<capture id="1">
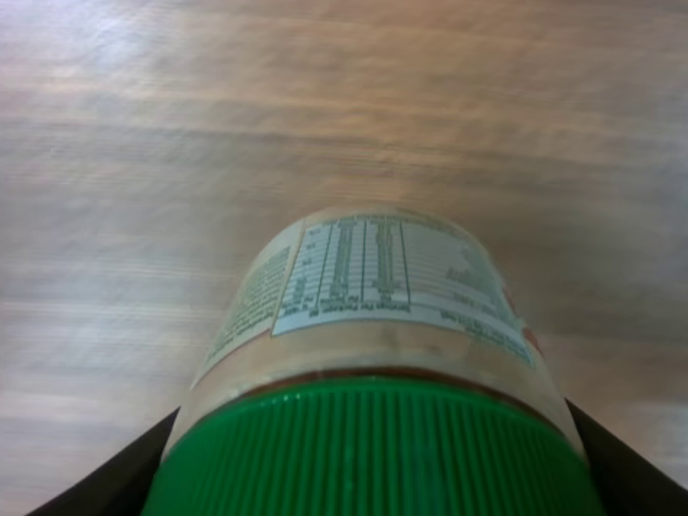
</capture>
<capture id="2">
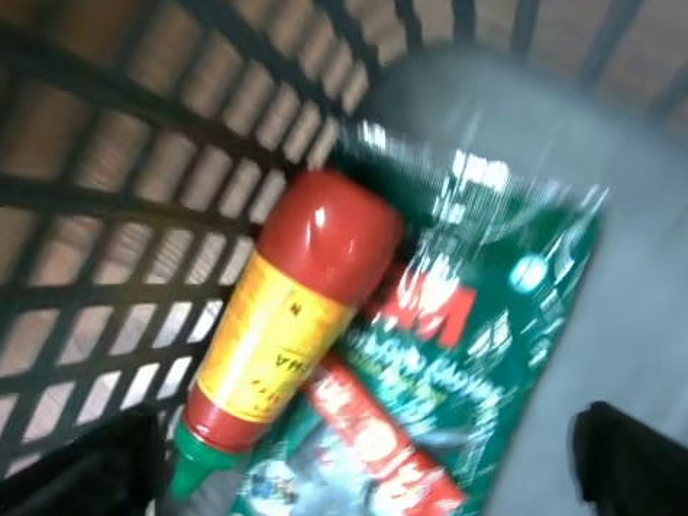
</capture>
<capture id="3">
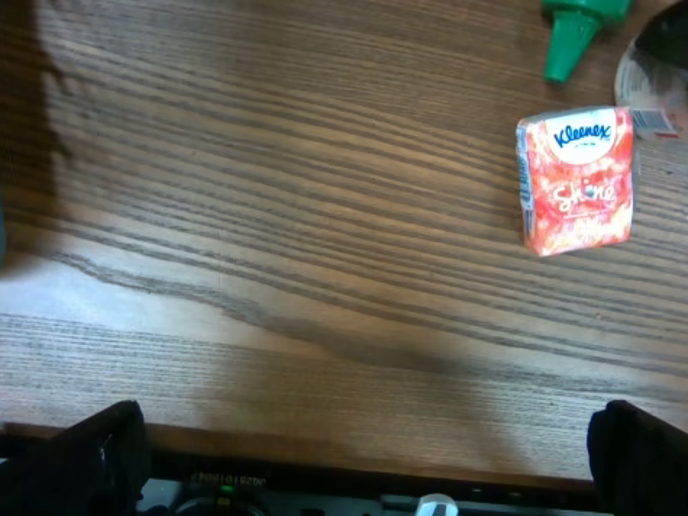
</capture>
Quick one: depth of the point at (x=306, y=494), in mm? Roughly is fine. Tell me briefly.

290 millimetres, roughly.

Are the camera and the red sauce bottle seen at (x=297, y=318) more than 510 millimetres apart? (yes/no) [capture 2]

no

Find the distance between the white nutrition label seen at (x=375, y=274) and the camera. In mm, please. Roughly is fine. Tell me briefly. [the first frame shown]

Somewhere near 81 millimetres.

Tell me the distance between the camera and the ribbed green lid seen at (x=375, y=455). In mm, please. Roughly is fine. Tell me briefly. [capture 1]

Close to 54 millimetres.

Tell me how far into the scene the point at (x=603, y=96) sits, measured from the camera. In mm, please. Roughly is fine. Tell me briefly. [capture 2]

Its depth is about 217 millimetres.

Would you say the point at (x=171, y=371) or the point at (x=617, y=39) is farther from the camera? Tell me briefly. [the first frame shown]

The point at (x=171, y=371) sits farther back.

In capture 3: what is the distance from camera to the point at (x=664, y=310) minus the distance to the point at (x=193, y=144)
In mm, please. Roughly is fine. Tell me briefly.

41 millimetres, approximately.

